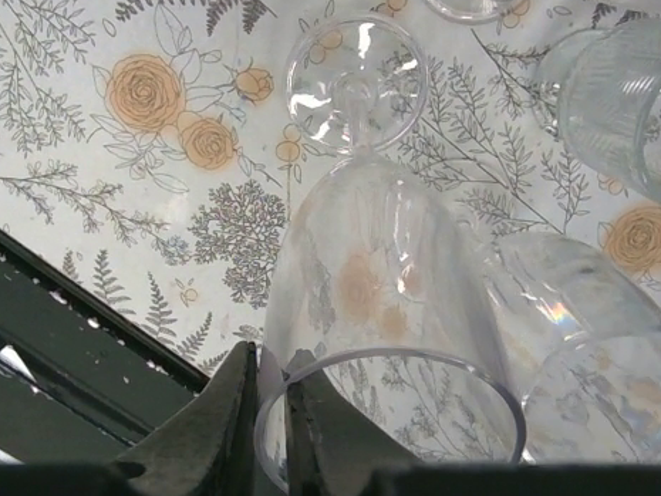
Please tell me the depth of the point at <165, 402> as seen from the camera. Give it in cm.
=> 38.1
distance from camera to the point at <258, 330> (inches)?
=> 14.5
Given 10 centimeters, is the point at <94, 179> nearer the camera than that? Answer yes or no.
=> No
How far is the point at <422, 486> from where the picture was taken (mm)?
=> 33
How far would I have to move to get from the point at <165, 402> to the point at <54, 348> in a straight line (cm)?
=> 7.7
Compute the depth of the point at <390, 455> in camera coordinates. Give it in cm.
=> 7.8
